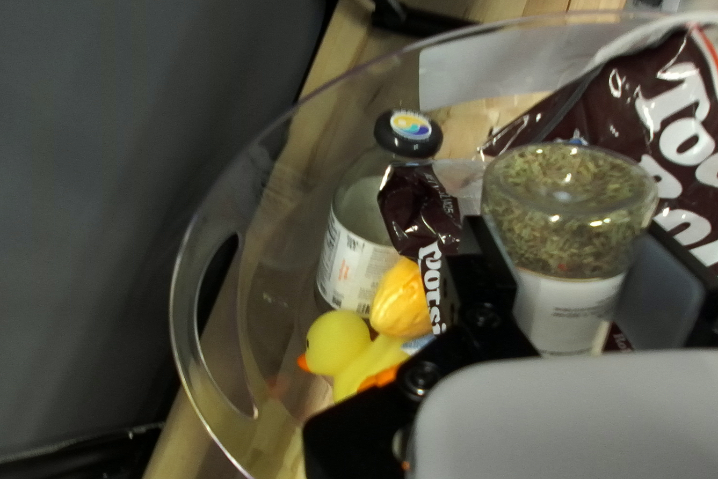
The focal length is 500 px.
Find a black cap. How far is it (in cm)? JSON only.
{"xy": [405, 130], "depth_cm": 29.0}
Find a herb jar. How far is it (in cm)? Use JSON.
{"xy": [568, 192], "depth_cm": 13.2}
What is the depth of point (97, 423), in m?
0.437
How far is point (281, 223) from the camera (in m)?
0.341
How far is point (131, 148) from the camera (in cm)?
34.3
